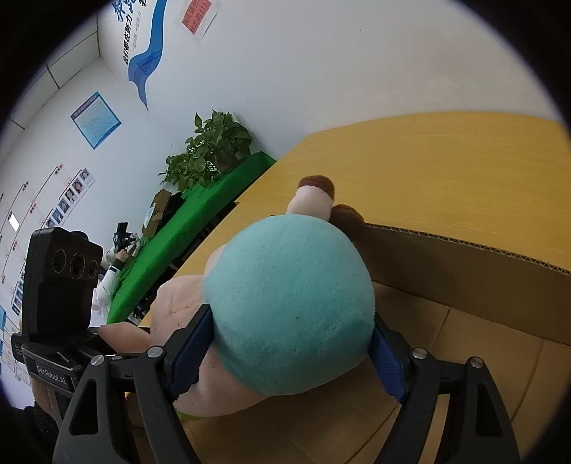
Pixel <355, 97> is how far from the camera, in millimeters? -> 533 millimeters
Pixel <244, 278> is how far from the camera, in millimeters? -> 99 millimeters
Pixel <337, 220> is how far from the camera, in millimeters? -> 157 millimeters
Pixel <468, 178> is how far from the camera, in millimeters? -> 216 millimeters
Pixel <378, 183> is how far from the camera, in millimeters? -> 323 millimeters
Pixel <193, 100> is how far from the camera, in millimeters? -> 1025 millimeters
